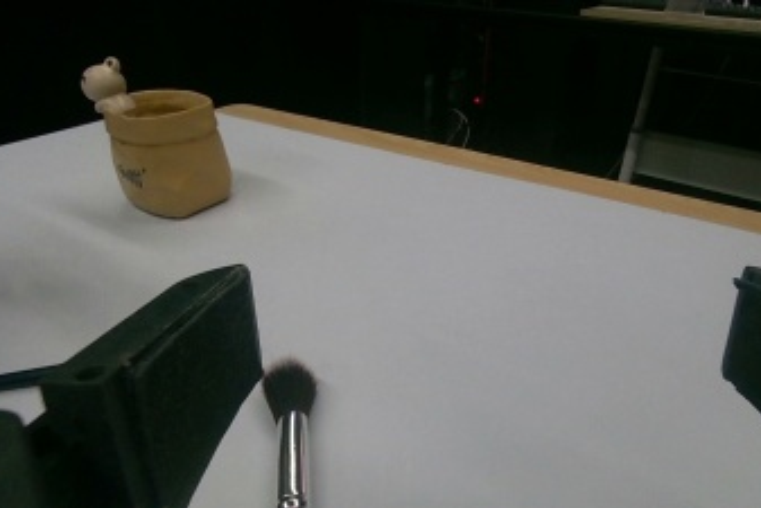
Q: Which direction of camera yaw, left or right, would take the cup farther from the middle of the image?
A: right
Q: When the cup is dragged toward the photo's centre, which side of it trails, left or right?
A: left
